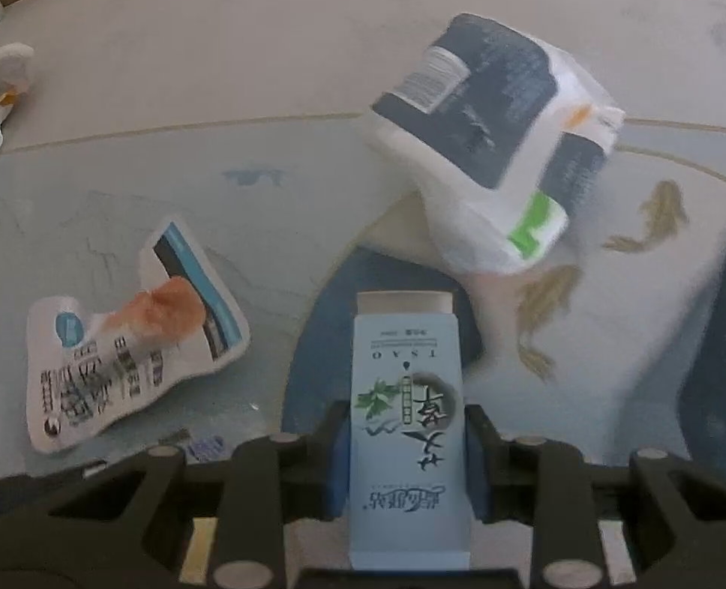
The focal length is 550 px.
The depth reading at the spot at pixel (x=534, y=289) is 21.2 cm.
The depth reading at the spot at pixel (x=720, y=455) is 16.2 cm.
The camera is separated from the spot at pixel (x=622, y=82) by 26.5 cm.
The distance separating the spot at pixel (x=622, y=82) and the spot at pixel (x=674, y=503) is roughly 26.4 cm.
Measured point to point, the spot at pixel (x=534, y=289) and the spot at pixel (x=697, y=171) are 10.7 cm apart.
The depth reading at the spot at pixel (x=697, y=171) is 22.5 cm.
